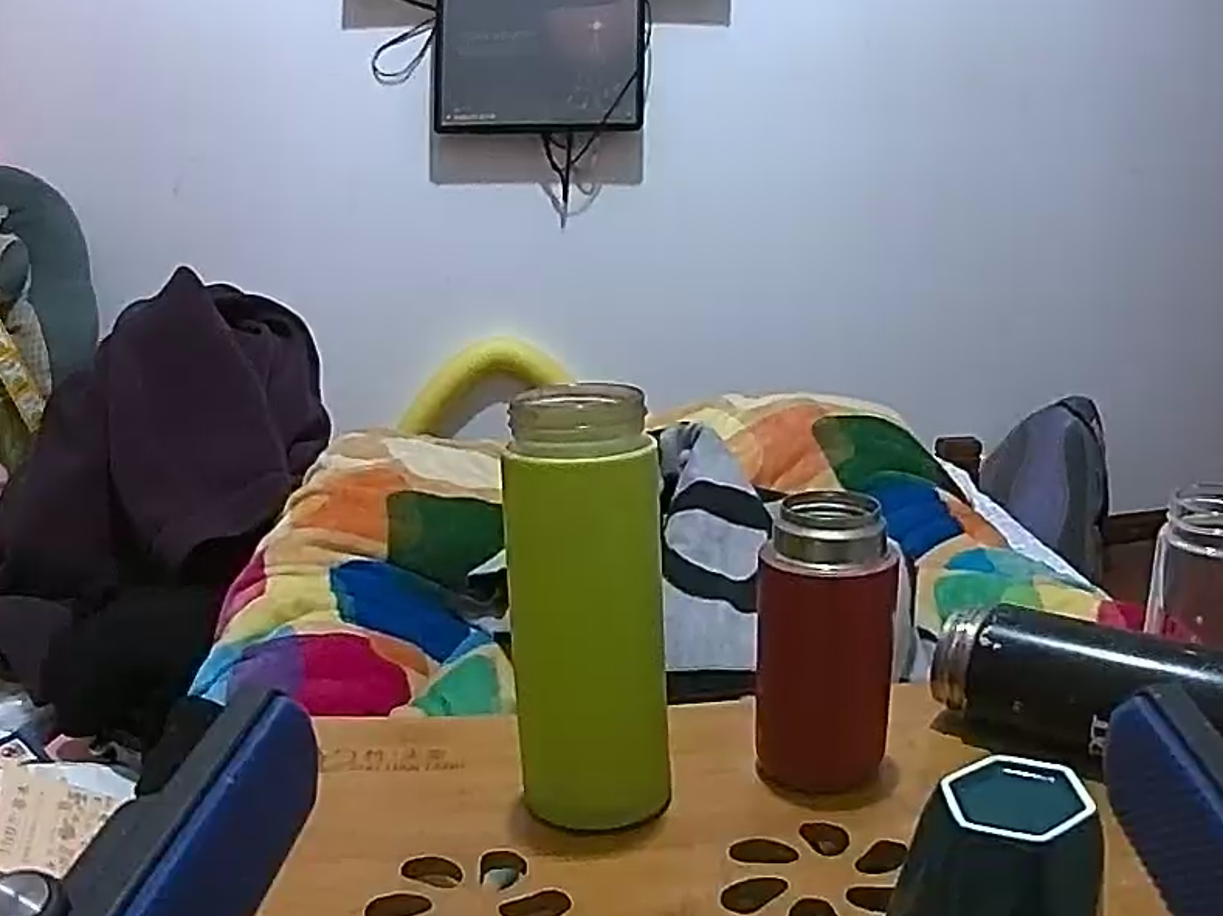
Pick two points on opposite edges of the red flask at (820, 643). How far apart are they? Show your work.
Real size: about 5.9 cm
Opposite edges: (757, 641), (893, 647)
Size in the image = sqrt((893 - 757)^2 + (647 - 641)^2) = 136 px
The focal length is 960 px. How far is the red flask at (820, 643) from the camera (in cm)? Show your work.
Depth = focal length * real size / size in the image = 960 * 5.9 / 136 = 41.6 cm
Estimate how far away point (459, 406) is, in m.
1.86
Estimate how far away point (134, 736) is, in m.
0.69
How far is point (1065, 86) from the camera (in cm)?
196.5
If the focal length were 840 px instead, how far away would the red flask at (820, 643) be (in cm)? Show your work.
Depth = focal length * real size / size in the image = 840 * 5.9 / 136 = 36.4 cm
